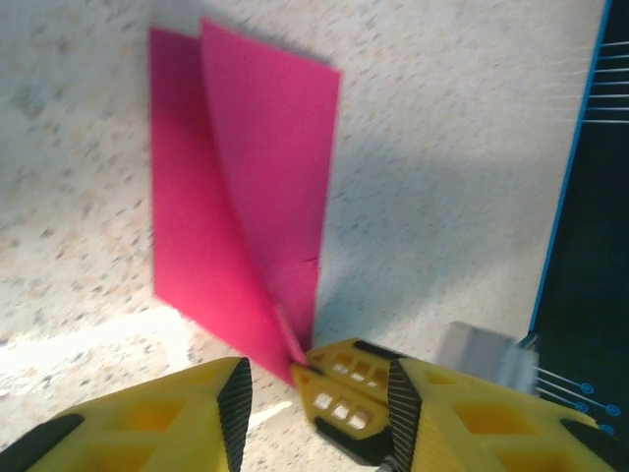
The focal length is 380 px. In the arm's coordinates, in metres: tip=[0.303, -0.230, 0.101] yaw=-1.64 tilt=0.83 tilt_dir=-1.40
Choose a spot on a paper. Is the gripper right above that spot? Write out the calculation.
Paper: at (241, 174)
Spot straight below the gripper: (157, 275)
Error right in the image ~ 0.042 m
Error up in the image ~ 0.036 m
Image right, in the arm's axes = (cos(yaw), sin(yaw)) = (cos(-1.64), sin(-1.64)) = (-0.069, -0.998)
Image up, in the arm's axes = (-sin(yaw), cos(yaw)) = (0.998, -0.069)
Move = error right * image right + error up * image up = 0.042 * (-0.069, -0.998) + 0.036 * (0.998, -0.069) = (0.033, -0.044) m
Target = tip + move = (0.303, -0.230) + (0.033, -0.044) = (0.336, -0.274) m
Distance to move = sqrt(0.033**2 + (-0.044)**2) = 0.055 m
Lined up (within 0.02 m)? 0.055 >= 0.02, so no
